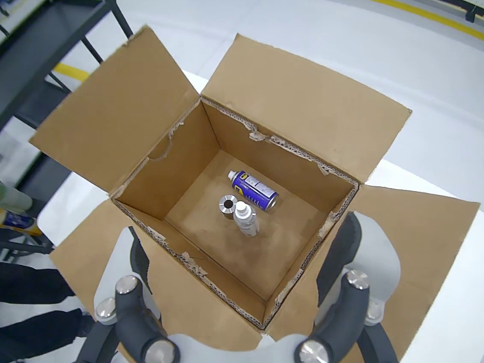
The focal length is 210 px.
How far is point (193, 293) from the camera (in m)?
0.258
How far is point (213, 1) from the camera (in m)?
1.682
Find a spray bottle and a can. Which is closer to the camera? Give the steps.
Spray bottle: pixel (246, 220), depth ~ 33.3 cm
Can: pixel (253, 190), depth ~ 41.2 cm
Compare the depths: 33.3 < 41.2
Closer to the camera: spray bottle
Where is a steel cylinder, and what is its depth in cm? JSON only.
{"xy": [228, 204], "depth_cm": 41.5}
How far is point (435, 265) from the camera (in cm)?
17.4
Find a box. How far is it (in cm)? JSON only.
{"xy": [279, 121], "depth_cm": 31.6}
